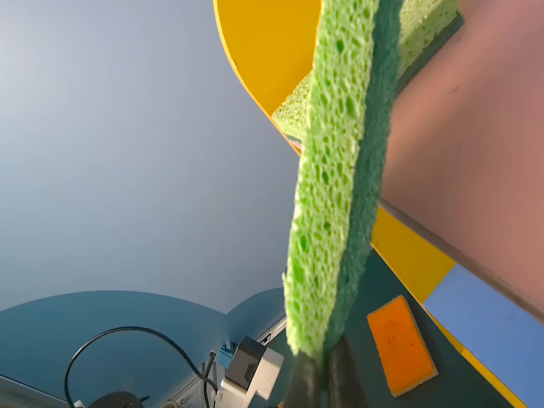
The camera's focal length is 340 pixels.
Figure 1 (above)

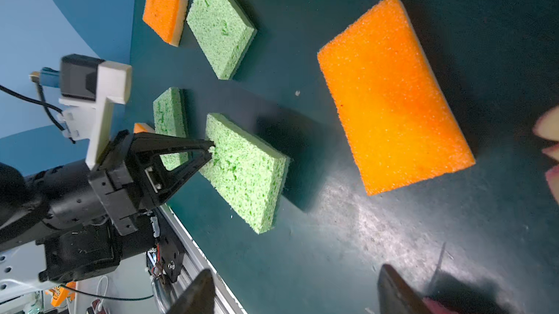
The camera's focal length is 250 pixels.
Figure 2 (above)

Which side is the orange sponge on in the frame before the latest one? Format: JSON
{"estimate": "right"}

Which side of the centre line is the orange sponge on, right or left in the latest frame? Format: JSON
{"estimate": "right"}

